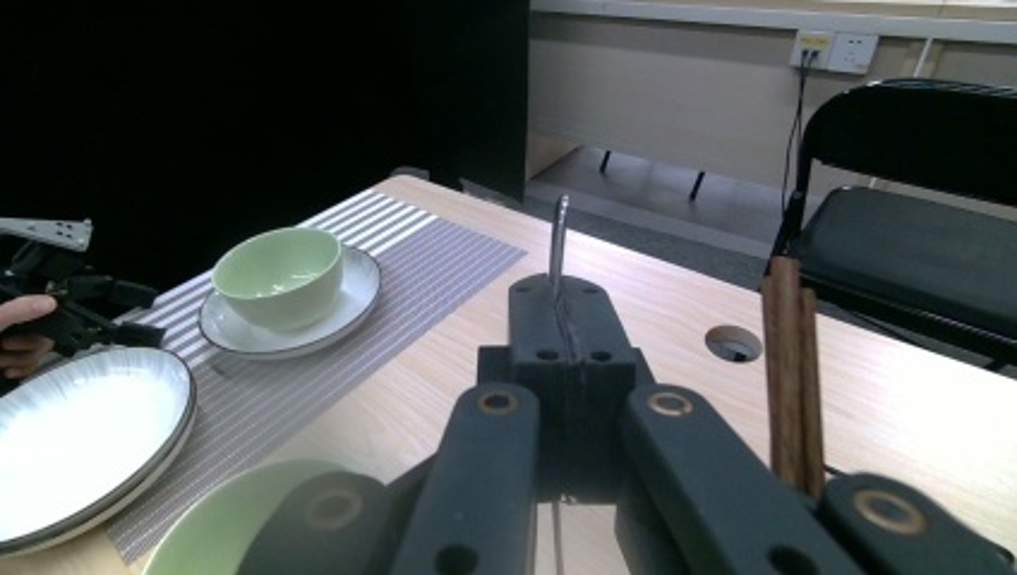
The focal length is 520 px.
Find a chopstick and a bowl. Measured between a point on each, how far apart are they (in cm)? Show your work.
Chopstick: at (790, 300), depth ≈ 21.5 cm
Bowl: at (277, 276), depth ≈ 55.5 cm
Difference in the image plane ≈ 36.3 cm
Depth difference = 55.5 - 21.5 = 34.0 cm
Total distance = sqrt(difference in the image plane^2 + depth difference^2) = sqrt(36.3^2 + 34.0^2) = 49.7 cm
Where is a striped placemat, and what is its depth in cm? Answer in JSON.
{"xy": [262, 398], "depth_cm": 46.0}
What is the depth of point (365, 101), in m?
1.748
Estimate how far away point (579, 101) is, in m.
1.799
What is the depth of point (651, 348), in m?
0.478
